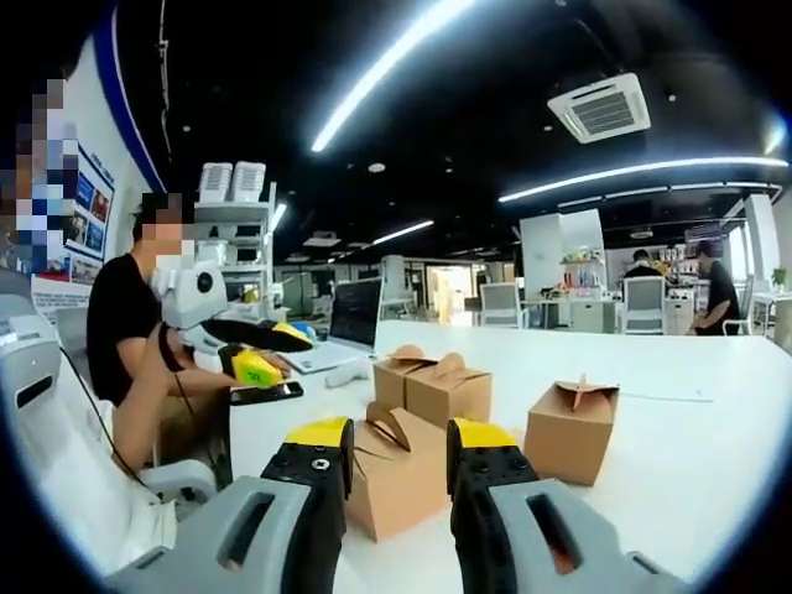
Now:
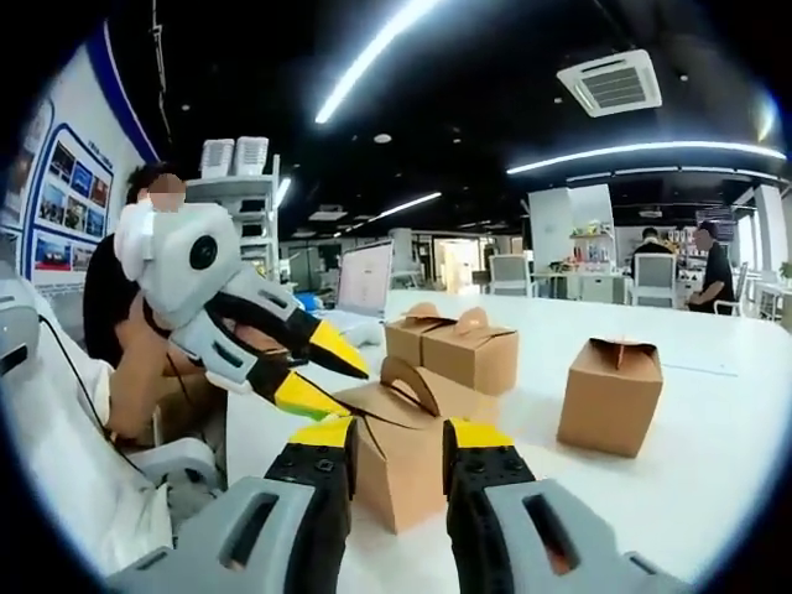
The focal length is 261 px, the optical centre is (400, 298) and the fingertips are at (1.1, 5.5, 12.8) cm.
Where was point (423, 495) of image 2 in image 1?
[399, 512]
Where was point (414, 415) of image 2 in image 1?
[392, 449]
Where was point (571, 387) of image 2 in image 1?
[531, 428]
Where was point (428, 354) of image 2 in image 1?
[410, 394]
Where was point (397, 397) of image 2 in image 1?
[379, 434]
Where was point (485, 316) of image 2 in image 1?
[462, 359]
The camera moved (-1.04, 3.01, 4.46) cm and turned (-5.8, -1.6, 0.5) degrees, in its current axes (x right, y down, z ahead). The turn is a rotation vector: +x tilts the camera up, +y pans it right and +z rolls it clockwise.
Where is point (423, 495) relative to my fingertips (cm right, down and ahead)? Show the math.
Match in image 1: (399, 512)
Lens distortion: too large to triangulate
Depth by eye ≈ 13.5 cm
Right of the camera ≈ 1.5 cm
Down from the camera ≈ 12.9 cm
From the fingertips = (right, down, depth) - fingertips = (1.5, 12.9, 13.5) - (1.1, 5.5, 12.8) = (0.4, 7.4, 0.7) cm
Would the fingertips close on that exact spot? no
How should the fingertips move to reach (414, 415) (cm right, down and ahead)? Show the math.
Match in image 1: (392, 449)
Lens distortion: too large to triangulate
Depth by eye ≈ 15.5 cm
Right of the camera ≈ 0.9 cm
Down from the camera ≈ 7.5 cm
From the fingertips = (right, down, depth) - fingertips = (0.9, 7.5, 15.5) - (1.1, 5.5, 12.8) = (-0.2, 2.0, 2.7) cm
Would the fingertips close on that exact spot? no
